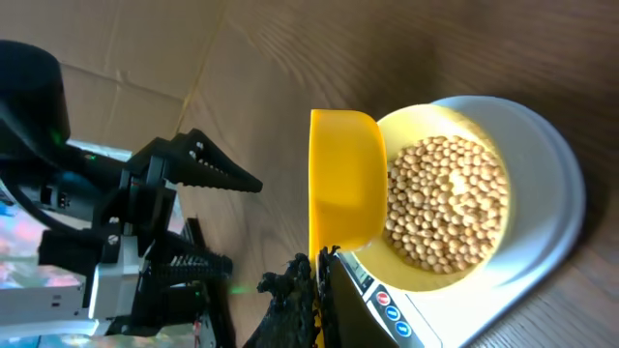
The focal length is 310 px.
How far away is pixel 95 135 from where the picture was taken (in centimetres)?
86.6

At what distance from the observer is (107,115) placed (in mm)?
843

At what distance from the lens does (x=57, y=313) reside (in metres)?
0.40

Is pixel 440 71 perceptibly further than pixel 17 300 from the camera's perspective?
No

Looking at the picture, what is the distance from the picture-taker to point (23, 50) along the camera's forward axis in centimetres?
20.9

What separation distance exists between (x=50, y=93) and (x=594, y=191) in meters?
0.35

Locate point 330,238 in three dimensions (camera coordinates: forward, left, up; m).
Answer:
(0.115, -0.009, -0.024)

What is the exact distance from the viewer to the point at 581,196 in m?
0.18

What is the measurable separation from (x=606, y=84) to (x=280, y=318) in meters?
0.25

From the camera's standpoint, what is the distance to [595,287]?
0.605ft

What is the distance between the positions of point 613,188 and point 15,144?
0.38 m

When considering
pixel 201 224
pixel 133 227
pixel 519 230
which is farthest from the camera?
pixel 201 224

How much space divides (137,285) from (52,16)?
771 millimetres

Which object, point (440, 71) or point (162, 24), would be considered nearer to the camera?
point (440, 71)

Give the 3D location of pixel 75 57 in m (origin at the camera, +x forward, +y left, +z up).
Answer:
(0.737, 0.547, 0.273)

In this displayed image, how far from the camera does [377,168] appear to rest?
12.4 cm

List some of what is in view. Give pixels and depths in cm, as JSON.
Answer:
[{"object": "beans", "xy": [445, 203], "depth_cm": 21.1}, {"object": "scoop", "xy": [343, 184], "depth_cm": 12.0}]

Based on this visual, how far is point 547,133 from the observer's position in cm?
19.2
